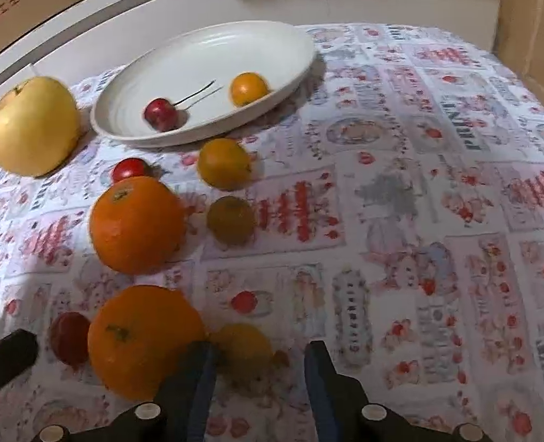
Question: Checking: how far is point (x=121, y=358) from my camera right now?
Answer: Approximately 10.5 centimeters.

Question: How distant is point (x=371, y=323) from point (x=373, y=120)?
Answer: roughly 13.5 centimeters

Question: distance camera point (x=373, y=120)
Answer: Close to 20.5 centimeters.

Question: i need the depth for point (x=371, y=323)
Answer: I'd estimate 13.1 centimeters.

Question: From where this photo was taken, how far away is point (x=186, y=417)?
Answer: Somewhere near 7.1 centimeters.

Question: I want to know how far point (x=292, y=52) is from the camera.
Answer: 26.0 centimeters, roughly.

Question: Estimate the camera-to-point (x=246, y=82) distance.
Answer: About 21.4 centimeters from the camera.

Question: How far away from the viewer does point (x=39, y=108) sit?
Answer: 20.1 centimeters.

